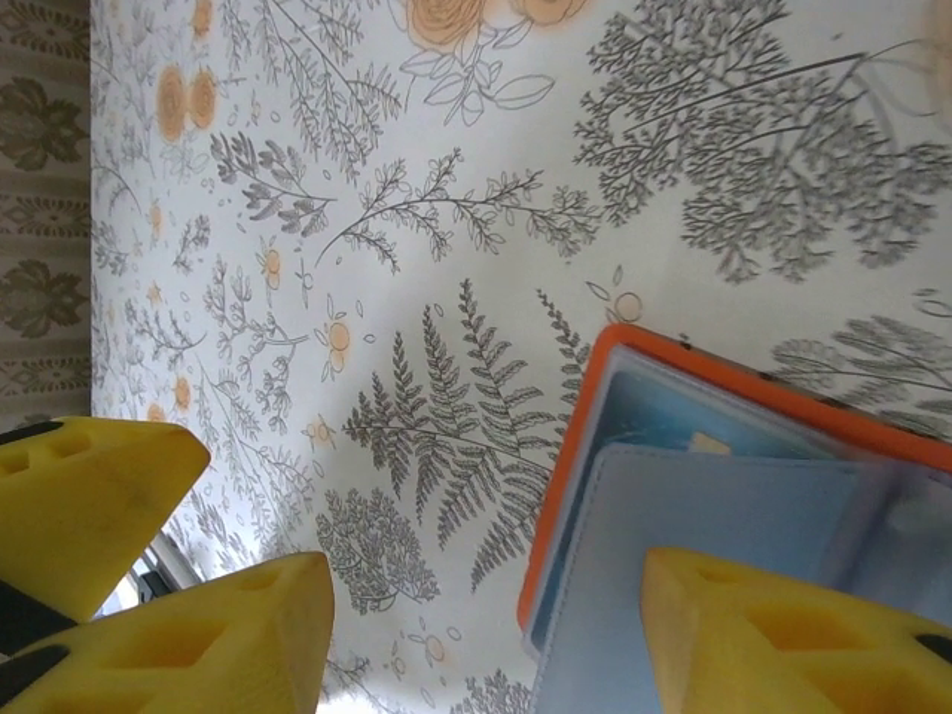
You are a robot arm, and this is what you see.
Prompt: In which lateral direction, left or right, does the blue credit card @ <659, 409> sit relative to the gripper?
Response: Right

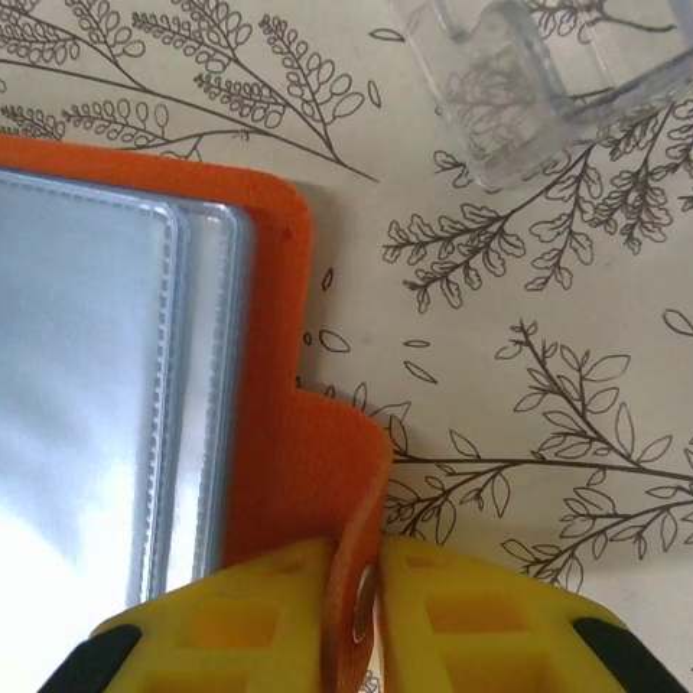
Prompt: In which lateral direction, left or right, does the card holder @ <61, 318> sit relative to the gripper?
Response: Left

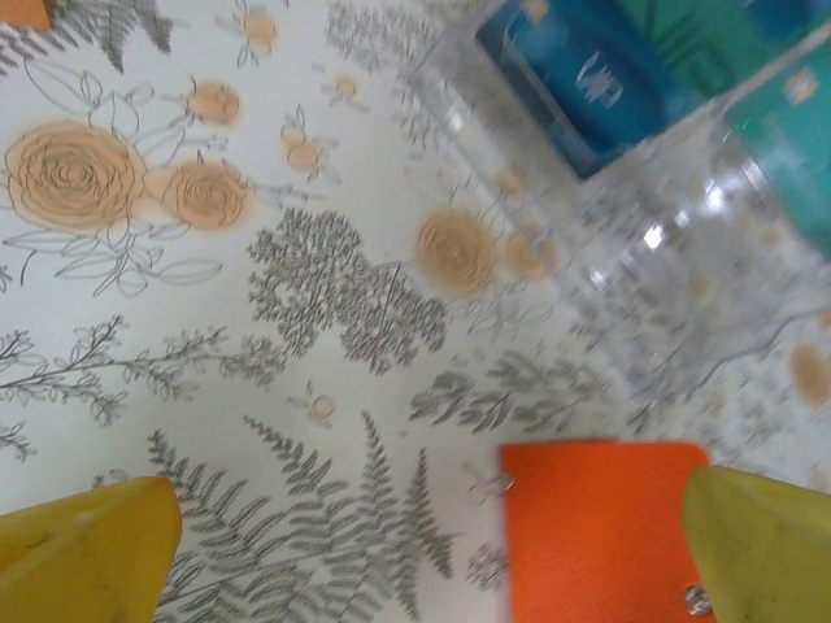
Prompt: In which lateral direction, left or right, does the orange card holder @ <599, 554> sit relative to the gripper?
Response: Right

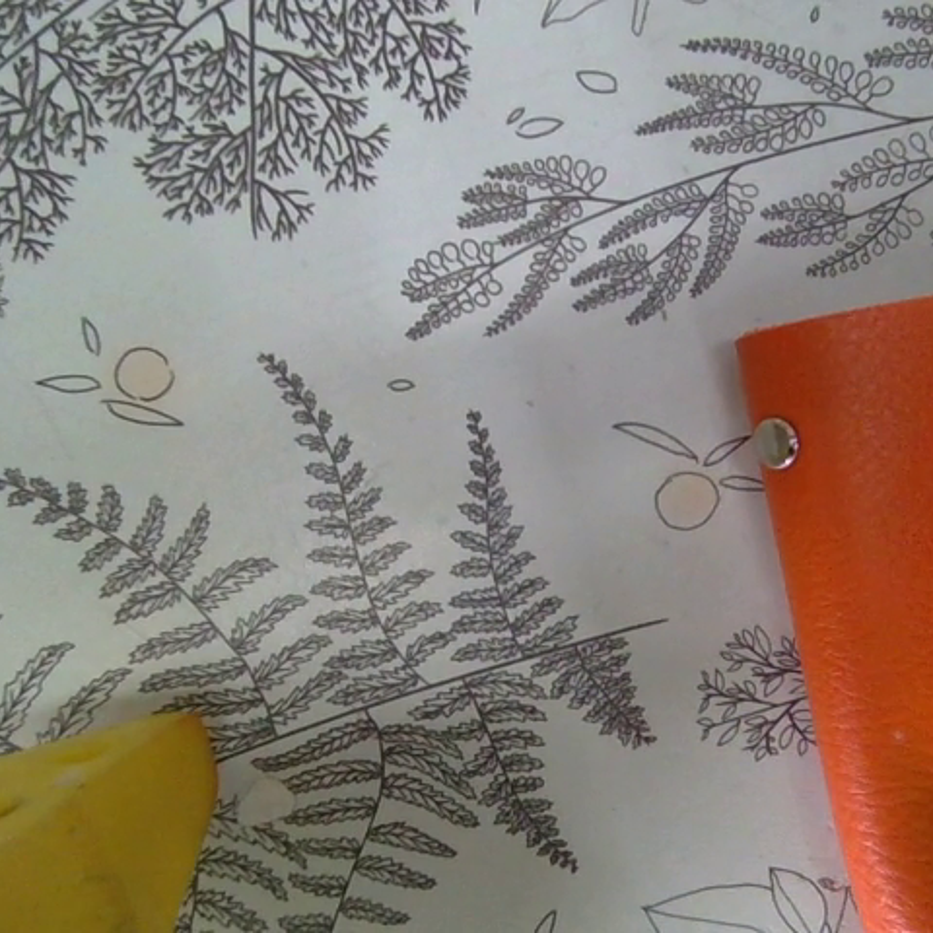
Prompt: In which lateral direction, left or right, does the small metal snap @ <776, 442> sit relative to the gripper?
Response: Right

